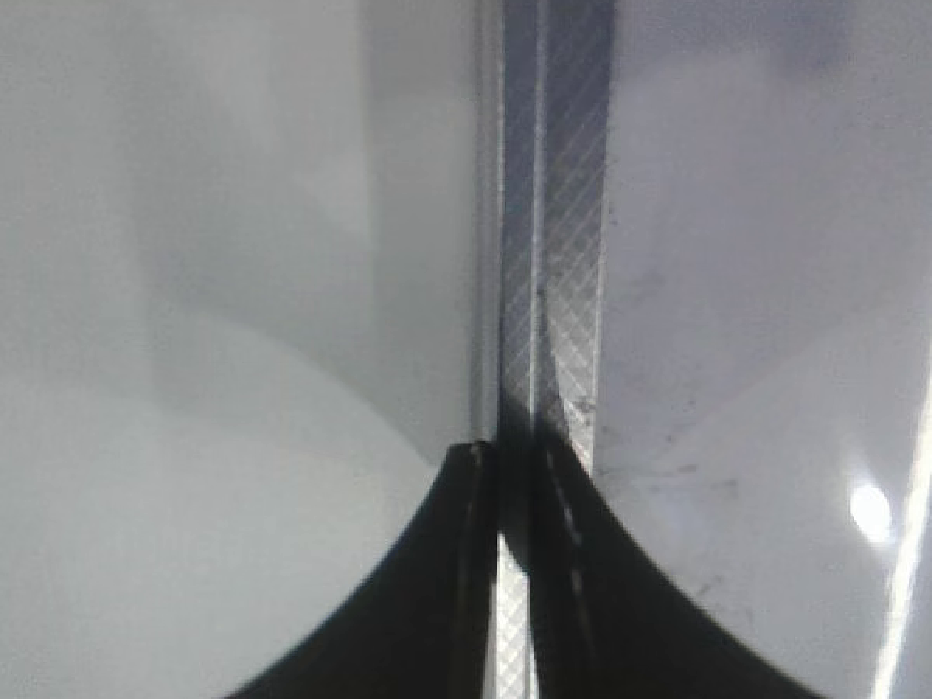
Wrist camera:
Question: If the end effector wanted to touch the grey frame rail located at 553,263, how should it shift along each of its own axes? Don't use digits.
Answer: Right six millimetres, then up thirty-nine millimetres, then forward fourteen millimetres

